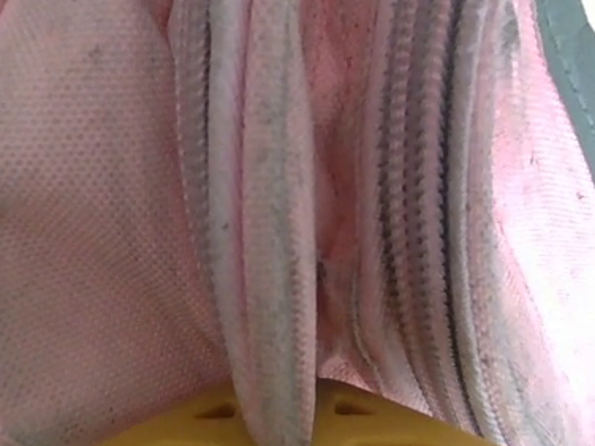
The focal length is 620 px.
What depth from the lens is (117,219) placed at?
0.254 feet

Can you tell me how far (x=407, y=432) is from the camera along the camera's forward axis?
0.075 m

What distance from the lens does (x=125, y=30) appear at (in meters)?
0.073

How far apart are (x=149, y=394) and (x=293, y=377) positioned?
24mm

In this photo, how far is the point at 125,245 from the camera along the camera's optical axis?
79 millimetres

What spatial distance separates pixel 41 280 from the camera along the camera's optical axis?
79 mm

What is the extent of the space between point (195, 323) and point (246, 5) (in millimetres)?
41

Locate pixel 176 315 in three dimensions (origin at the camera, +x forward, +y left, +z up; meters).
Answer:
(0.082, 0.016, -0.012)

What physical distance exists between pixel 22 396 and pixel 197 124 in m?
0.044

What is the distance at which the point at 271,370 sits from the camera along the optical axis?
0.238ft

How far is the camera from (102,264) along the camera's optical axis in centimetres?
8.0

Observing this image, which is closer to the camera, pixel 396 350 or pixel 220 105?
pixel 220 105

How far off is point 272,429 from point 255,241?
2.4 centimetres

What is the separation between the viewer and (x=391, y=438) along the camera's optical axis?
0.075m

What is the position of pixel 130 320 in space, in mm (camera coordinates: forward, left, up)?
(82, 22, -13)

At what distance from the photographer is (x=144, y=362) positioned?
0.084m

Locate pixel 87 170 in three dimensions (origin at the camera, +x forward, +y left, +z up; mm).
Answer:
(74, 26, 6)

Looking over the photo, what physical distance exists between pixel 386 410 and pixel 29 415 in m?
0.047

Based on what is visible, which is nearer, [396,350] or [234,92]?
[234,92]
